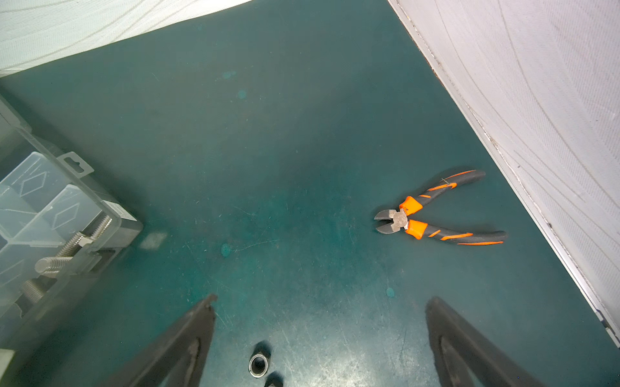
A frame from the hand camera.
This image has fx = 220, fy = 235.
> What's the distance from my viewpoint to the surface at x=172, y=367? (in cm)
It's roughly 6.4 centimetres from the lens.
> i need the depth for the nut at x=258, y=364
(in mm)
Estimated at 246 millimetres.
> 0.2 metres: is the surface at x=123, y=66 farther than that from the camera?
Yes.
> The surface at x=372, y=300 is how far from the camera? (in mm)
That's 265 millimetres.
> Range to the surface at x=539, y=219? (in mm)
I'd say 340 millimetres.
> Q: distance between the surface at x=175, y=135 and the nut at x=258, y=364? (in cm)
It comes to 31.1 centimetres.
